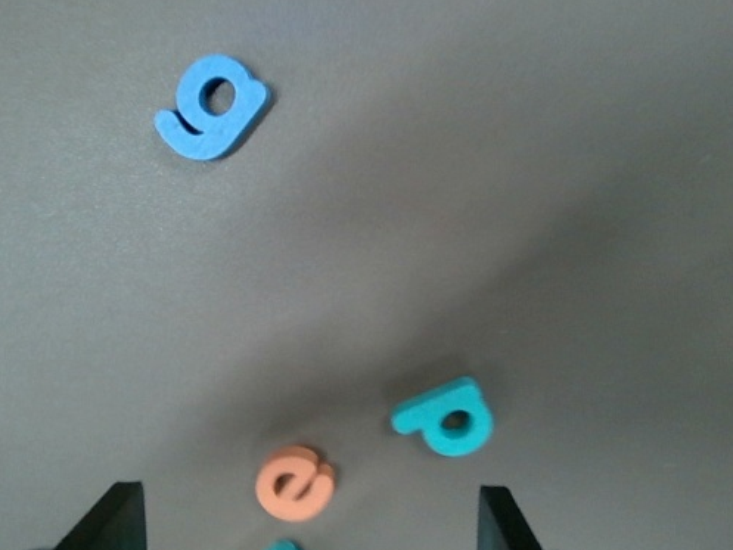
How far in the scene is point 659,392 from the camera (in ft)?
0.675

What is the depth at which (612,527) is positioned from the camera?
21.5 centimetres

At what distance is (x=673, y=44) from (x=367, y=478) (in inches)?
7.02

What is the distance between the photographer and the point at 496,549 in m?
0.127

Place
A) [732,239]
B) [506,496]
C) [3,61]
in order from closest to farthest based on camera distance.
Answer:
[506,496] < [3,61] < [732,239]

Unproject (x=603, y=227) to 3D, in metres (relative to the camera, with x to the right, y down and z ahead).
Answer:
(0.080, -0.016, 0.194)

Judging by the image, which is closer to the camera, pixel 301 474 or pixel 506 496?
pixel 506 496

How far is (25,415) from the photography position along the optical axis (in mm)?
197

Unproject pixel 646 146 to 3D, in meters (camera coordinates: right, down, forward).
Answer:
(0.092, -0.042, 0.190)

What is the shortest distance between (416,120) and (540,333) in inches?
3.33

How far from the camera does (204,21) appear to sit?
0.177 metres

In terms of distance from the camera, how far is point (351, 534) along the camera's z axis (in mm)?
211

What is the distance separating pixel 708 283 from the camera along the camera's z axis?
0.653 feet

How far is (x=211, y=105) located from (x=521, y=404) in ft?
0.481

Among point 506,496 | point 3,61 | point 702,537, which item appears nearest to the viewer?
point 506,496

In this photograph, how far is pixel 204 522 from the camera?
207 millimetres

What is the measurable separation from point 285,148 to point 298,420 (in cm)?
9.4

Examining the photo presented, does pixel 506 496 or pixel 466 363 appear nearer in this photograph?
pixel 506 496

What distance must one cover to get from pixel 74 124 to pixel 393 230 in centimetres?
10.8

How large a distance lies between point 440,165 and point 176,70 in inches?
3.51

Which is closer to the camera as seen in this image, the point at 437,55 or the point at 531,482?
the point at 437,55

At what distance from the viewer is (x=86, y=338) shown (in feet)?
0.633

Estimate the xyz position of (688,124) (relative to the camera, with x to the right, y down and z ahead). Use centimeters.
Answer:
(10.5, -4.9, 18.9)
